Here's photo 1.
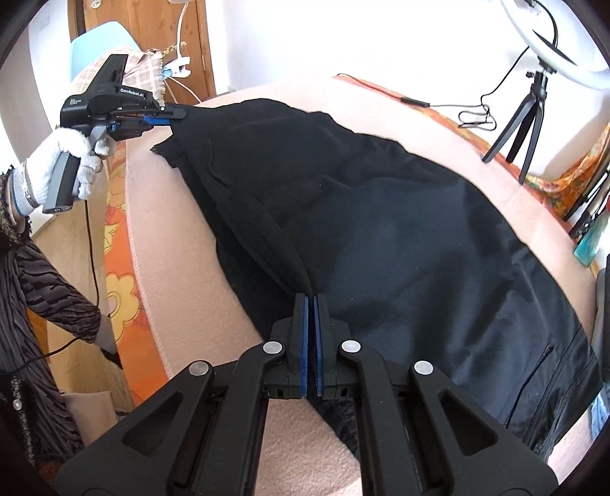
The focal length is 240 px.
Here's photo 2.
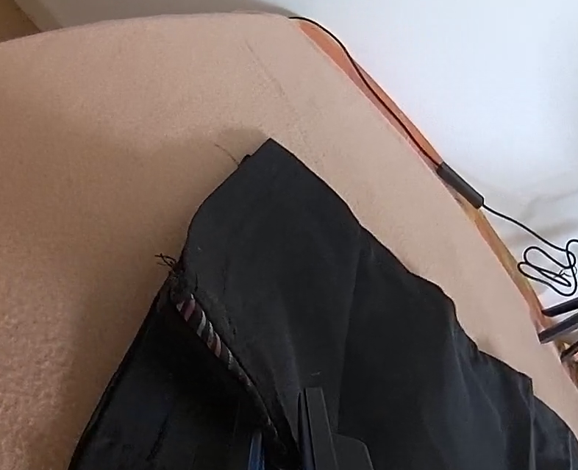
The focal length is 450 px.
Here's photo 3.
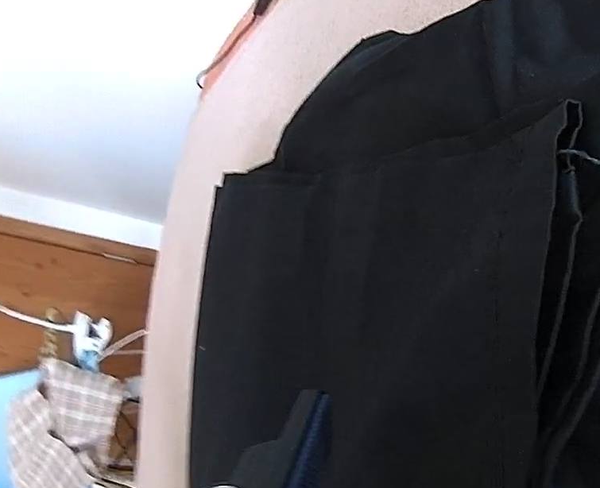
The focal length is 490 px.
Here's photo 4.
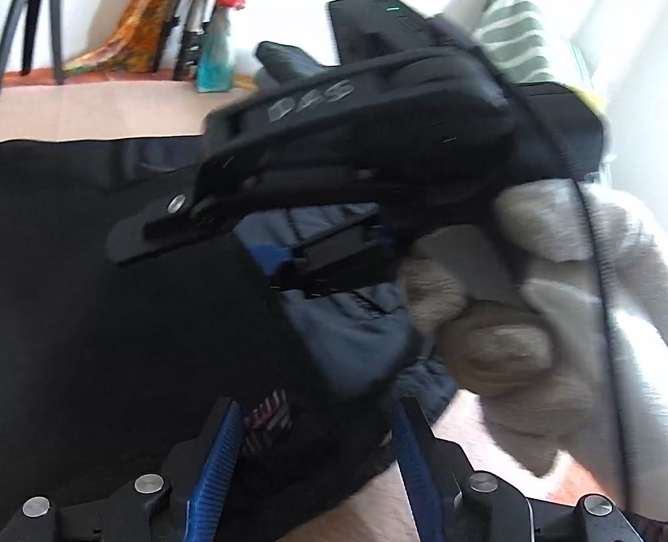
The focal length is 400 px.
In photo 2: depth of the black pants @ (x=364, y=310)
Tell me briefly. 204 mm.
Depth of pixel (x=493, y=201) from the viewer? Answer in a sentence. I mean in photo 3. I'd say 120 mm.
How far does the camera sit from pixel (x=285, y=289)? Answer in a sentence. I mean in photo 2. That's 177 mm.
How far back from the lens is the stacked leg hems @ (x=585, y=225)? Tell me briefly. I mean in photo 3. 96 mm from the camera.
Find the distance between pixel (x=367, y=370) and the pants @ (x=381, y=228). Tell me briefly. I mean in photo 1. Close to 135 mm.
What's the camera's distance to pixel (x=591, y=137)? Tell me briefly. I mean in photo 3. Around 97 mm.
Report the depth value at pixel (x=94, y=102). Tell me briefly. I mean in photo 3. 860 mm or so.
